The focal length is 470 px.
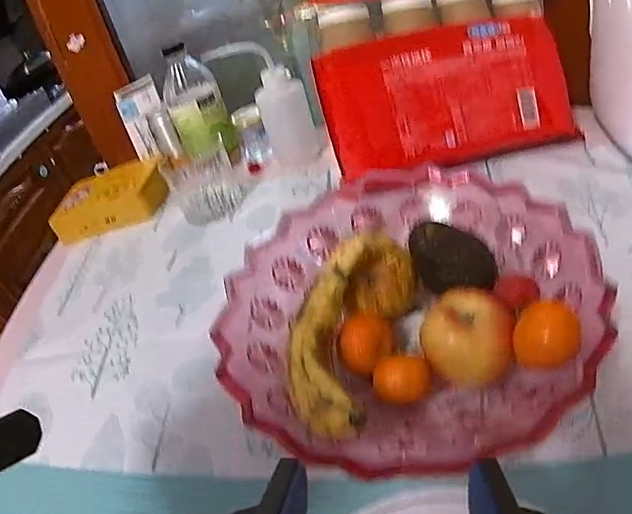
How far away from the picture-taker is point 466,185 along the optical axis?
380 millimetres

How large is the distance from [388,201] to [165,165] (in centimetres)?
38.4

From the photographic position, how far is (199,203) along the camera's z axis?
21.21 inches

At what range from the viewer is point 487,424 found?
0.786ft

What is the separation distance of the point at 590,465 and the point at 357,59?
415 mm

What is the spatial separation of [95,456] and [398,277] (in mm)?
299

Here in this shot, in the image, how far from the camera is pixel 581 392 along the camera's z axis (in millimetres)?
212

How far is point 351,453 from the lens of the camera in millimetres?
229

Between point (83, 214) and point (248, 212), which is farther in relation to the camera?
point (83, 214)

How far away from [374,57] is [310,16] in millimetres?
87

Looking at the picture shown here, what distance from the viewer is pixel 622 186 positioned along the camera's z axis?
0.43m

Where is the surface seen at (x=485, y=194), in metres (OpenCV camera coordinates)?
(0.139, -0.056, 0.371)

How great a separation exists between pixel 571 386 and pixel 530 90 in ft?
1.21

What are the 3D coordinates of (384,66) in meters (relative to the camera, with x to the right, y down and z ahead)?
(0.063, -0.197, 0.447)

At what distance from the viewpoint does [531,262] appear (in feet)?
1.09

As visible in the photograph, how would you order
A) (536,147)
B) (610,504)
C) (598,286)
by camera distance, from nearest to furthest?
1. (610,504)
2. (598,286)
3. (536,147)

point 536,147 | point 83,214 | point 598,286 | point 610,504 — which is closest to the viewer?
point 610,504

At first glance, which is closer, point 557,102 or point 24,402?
point 24,402

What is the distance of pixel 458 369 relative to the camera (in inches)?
10.71

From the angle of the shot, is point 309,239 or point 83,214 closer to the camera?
point 309,239

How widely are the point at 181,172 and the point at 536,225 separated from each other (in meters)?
0.37

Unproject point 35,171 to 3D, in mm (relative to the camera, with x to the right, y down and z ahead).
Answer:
(-994, -344, 1427)

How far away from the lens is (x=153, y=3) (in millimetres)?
600
